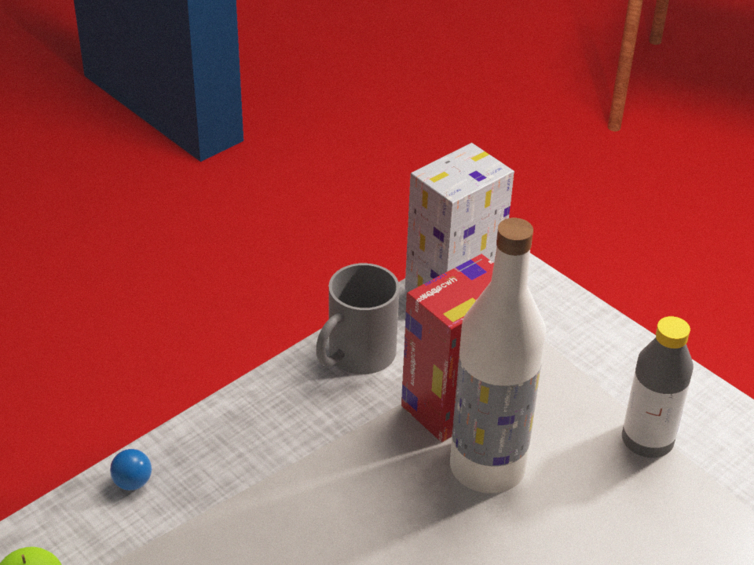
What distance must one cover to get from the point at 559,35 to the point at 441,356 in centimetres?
198.0

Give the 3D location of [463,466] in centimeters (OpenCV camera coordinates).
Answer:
(8.3, 17.8, 129.1)

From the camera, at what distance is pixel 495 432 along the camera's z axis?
1.241 m

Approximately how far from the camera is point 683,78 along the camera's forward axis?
298.6 cm

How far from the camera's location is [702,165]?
8.985ft

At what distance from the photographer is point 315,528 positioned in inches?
49.69

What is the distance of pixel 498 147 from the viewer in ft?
9.089

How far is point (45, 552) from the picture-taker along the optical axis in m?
1.172

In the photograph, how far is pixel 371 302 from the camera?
144.5 cm

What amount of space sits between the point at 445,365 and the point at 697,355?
3.794 feet

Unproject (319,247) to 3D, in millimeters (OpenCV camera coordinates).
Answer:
(-109, -66, 2516)

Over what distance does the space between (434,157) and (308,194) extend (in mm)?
286

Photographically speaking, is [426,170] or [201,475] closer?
[201,475]

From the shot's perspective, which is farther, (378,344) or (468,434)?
(378,344)

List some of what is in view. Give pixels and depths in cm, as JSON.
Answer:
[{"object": "bottle", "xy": [659, 391], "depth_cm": 127.6}, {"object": "box", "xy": [455, 213], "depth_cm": 139.0}]

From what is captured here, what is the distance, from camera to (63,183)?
2648 mm

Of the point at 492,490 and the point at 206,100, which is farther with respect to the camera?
the point at 206,100

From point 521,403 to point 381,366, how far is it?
23.7cm
